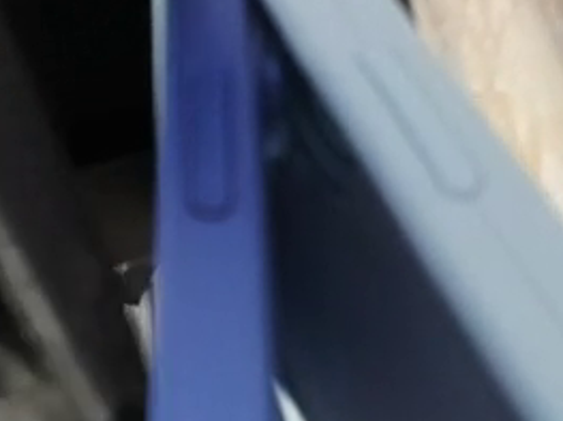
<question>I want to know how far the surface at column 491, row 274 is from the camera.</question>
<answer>Roughly 75 mm from the viewpoint.</answer>
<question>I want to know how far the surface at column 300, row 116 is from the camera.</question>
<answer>Roughly 94 mm from the viewpoint.</answer>
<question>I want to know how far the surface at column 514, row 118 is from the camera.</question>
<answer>Roughly 222 mm from the viewpoint.</answer>
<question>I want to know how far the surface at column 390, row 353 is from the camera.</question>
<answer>Roughly 90 mm from the viewpoint.</answer>
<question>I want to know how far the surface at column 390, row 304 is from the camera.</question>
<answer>Roughly 87 mm from the viewpoint.</answer>
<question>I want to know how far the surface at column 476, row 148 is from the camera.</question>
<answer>Roughly 83 mm from the viewpoint.</answer>
